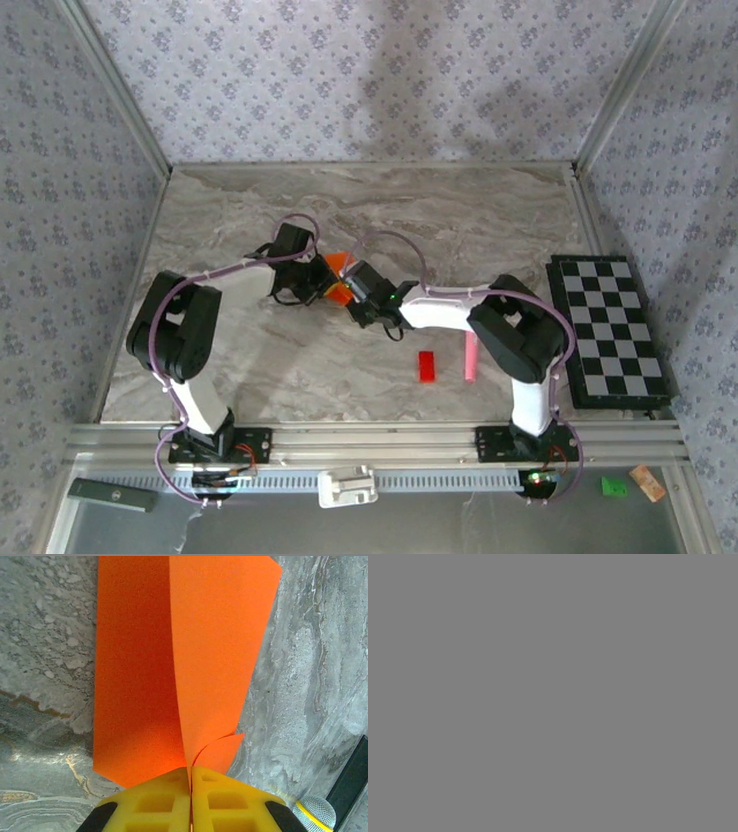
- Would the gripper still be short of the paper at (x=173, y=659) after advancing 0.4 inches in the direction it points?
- Yes.
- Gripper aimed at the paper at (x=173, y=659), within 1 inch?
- No.
